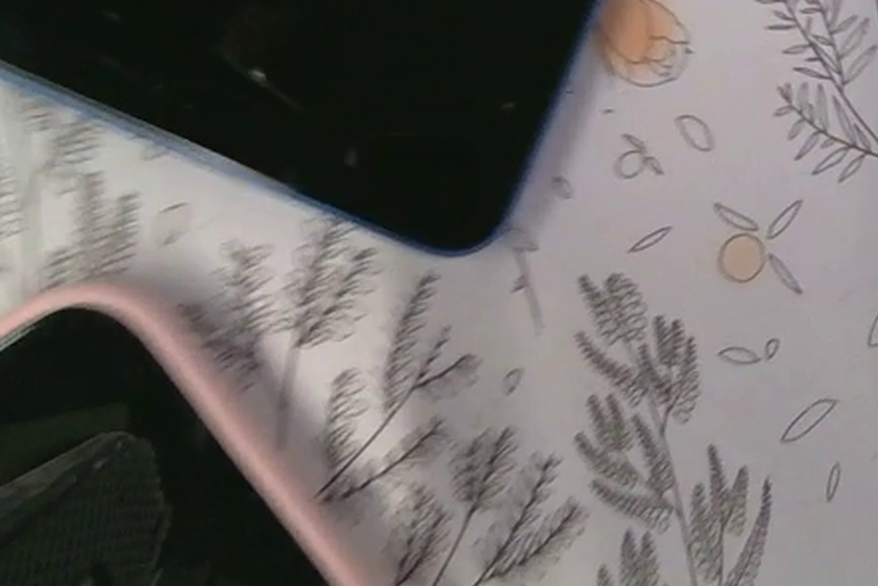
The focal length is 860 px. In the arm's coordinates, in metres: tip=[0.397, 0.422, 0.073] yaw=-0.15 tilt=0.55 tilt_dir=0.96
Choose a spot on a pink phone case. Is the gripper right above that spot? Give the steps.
Pink phone case: pixel (120, 302)
Going straight down, the gripper lands at: (488, 375)
Gap right in the picture ≈ -0.059 m
Gap up in the picture ≈ 0.015 m
Picture right, in the arm's axes = (cos(yaw), sin(yaw)) = (cos(-0.15), sin(-0.15)) = (0.989, -0.149)
Picture up, in the arm's axes = (-sin(yaw), cos(yaw)) = (0.149, 0.989)
Move = gap right × picture right + gap up × picture up = -0.059 × (0.989, -0.149) + 0.015 × (0.149, 0.989) = (-0.056, 0.024) m
Goal = tip + move = (0.397, 0.422) + (-0.056, 0.024) = (0.341, 0.446) m
Distance to move = √((-0.056)² + 0.024²) = 0.061 m
Lined up (within 0.02 m)? 0.061 ≥ 0.02, so no
